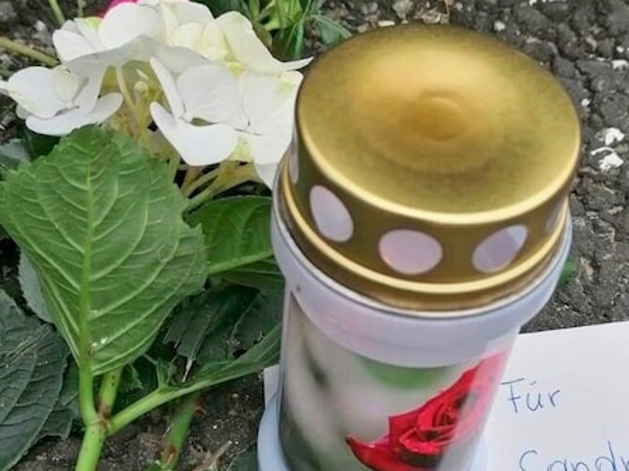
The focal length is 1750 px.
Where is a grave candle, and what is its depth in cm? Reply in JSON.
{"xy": [406, 278], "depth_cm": 38.7}
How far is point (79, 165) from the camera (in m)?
0.453
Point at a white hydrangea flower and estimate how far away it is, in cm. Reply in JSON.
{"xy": [186, 72], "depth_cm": 46.5}
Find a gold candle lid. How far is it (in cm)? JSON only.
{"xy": [429, 168], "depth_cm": 38.2}
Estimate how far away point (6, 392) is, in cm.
49.1
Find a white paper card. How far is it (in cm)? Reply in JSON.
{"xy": [594, 457], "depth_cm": 53.7}
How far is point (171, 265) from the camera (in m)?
0.472
